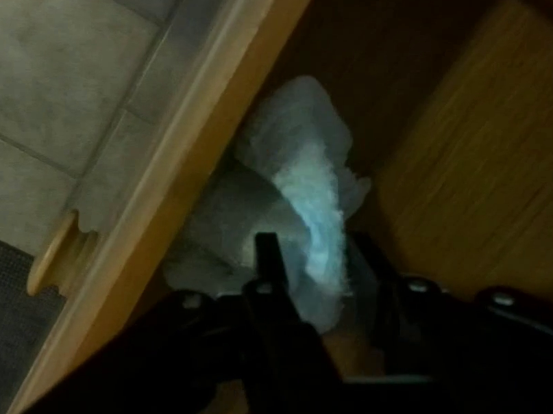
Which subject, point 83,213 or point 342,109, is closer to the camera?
point 342,109

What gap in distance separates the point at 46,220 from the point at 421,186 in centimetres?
77.6

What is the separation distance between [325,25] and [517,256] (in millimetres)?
199

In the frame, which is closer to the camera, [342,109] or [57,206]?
[342,109]

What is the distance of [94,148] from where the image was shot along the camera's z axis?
87.9 centimetres

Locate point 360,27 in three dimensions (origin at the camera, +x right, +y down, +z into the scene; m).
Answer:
(0.047, -0.101, 0.287)

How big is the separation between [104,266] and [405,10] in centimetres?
21.8

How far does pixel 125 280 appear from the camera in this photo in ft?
0.554

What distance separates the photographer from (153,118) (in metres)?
0.882

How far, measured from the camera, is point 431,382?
0.098 m

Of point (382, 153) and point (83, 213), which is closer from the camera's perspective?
point (382, 153)

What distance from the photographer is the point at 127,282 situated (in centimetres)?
17.0

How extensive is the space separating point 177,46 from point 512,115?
0.659 metres

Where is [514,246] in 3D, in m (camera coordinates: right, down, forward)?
(0.154, 0.025, 0.348)

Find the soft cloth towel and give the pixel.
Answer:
[312,192]

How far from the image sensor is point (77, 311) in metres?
0.187

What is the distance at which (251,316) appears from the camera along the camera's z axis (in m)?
0.114

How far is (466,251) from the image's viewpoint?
344 mm
